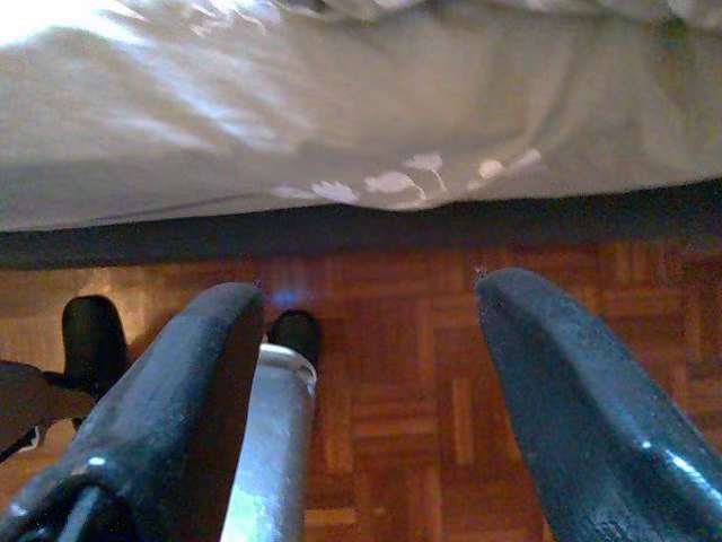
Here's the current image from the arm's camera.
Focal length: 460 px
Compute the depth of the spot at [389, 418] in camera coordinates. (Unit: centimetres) 68.1
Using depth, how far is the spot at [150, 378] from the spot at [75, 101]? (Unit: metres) 0.212
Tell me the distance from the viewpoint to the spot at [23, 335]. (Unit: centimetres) 64.4
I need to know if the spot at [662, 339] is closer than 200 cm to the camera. Yes.
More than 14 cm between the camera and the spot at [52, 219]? Yes.
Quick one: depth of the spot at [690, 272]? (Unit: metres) 0.696
